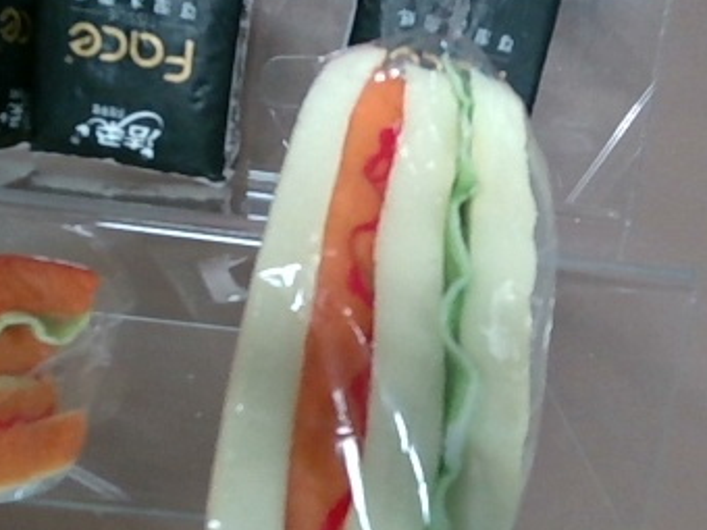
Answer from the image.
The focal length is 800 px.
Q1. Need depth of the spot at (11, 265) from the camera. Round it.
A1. 0.17 metres

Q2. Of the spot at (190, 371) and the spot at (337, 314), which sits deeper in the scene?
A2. the spot at (190, 371)

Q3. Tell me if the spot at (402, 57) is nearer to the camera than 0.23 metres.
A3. yep

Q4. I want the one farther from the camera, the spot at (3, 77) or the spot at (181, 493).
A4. the spot at (181, 493)

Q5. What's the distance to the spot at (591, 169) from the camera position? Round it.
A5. 0.33 metres

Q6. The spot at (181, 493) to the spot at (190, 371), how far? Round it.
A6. 0.06 metres

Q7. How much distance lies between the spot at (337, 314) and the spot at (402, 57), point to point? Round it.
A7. 0.06 metres

